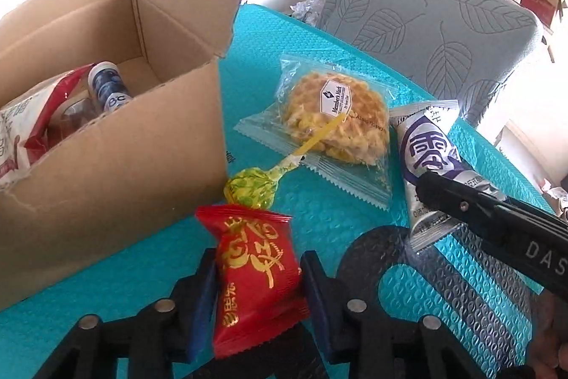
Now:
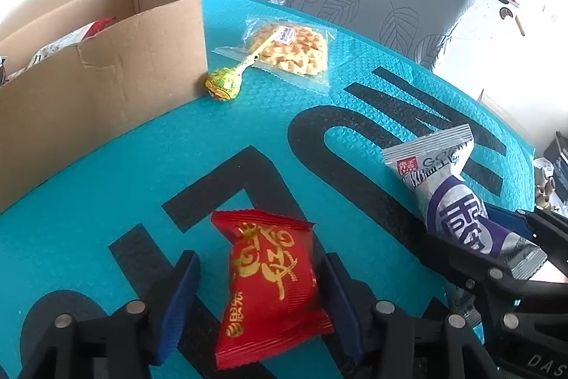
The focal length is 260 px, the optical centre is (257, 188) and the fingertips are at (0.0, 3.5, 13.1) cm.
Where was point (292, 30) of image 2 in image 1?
[346, 91]
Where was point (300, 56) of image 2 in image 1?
[357, 140]
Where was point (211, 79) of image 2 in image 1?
[235, 190]
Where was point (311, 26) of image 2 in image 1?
[363, 74]
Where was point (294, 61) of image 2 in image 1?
[349, 147]
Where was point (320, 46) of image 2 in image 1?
[381, 120]
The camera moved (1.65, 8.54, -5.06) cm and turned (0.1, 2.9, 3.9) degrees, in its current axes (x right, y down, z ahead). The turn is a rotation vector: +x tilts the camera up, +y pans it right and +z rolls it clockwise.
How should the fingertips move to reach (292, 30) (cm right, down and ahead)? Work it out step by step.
Match in image 1: (346, 91)
Lens distortion: too large to triangulate
Estimated depth ≈ 22.5 cm
Right of the camera ≈ 3.5 cm
Down from the camera ≈ -15.9 cm
Offset = (right, down, depth) - fingertips = (3.5, -15.9, 22.5) - (0.0, 3.5, 13.1) = (3.5, -19.4, 9.4) cm
Is that point where the fingertips would close? no
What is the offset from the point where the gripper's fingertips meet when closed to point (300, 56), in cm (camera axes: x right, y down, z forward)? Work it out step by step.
Match in image 1: (357, 140)
Lens distortion: too large to triangulate
Estimated depth ≈ 21.1 cm
Right of the camera ≈ 3.8 cm
Down from the camera ≈ -12.0 cm
Offset = (right, down, depth) - fingertips = (3.8, -12.0, 21.1) - (0.0, 3.5, 13.1) = (3.8, -15.5, 8.0) cm
Is that point where the fingertips would close? no
